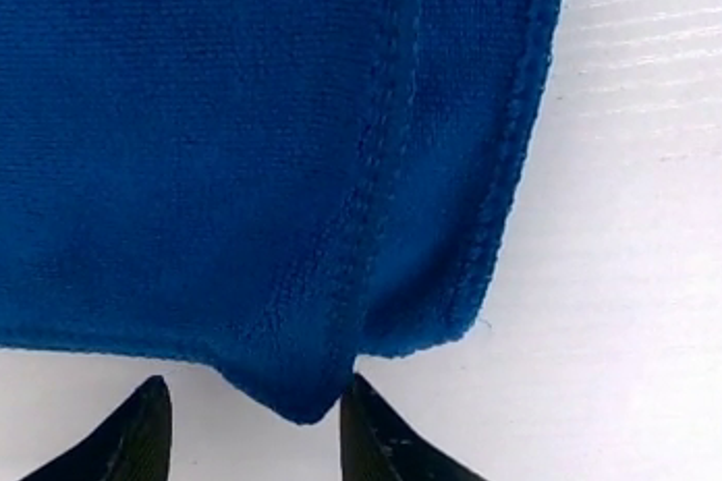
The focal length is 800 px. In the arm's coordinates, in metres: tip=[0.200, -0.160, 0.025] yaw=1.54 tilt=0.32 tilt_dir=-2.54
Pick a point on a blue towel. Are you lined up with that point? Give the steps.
Blue towel: pixel (297, 384)
Where the gripper would land: (249, 386)
Gap right in the image ≈ 0.010 m
Gap up in the image ≈ 0.003 m
Image right, in the arm's axes = (cos(yaw), sin(yaw)) = (cos(1.54), sin(1.54)) = (0.031, 1.000)
Image up, in the arm's axes = (-sin(yaw), cos(yaw)) = (-1.000, 0.031)
Move = gap right × image right + gap up × image up = 0.010 × (0.031, 1.000) + 0.003 × (-1.000, 0.031) = (-0.003, 0.010) m
Target = tip + move = (0.200, -0.160) + (-0.003, 0.010) = (0.197, -0.150) m
Length of the move = √((-0.003)² + 0.010²) = 0.010 m
Lined up (within 0.02 m)? 0.010 < 0.02, so yes
